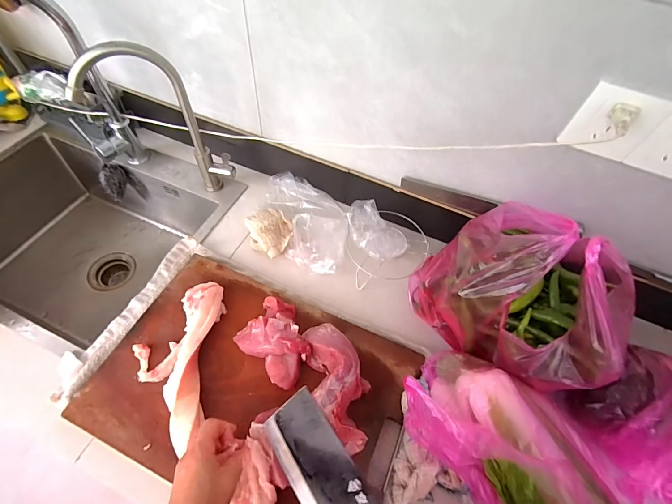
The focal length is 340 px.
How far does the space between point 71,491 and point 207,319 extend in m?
0.957

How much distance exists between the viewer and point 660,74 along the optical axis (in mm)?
379

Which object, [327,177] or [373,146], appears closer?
[373,146]

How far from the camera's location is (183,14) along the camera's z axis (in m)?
0.576

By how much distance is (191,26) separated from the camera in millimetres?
587

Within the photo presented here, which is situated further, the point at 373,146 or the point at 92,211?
the point at 92,211

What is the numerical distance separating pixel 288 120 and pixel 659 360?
70.6 centimetres

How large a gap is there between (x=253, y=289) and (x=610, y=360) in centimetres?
50.9

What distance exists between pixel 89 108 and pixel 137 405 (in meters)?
0.635

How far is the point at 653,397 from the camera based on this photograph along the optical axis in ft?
1.461

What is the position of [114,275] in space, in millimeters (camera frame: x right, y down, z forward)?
(-571, 59, 877)

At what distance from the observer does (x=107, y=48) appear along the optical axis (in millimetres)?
477

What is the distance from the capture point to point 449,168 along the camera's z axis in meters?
0.592

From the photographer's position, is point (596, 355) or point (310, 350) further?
point (310, 350)

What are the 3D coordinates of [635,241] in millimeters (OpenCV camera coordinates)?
(483, -18, 548)

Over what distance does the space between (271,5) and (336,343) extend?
0.509m

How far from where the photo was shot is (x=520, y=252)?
0.410 metres

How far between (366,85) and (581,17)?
0.897ft

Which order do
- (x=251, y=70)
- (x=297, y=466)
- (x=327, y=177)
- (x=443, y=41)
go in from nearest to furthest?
(x=297, y=466)
(x=443, y=41)
(x=251, y=70)
(x=327, y=177)

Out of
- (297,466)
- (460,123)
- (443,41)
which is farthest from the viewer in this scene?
(460,123)

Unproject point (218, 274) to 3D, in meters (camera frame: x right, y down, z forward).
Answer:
(-0.208, 0.040, 0.601)

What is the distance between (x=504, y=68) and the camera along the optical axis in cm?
44.0

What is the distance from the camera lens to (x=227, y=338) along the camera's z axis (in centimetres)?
54.1
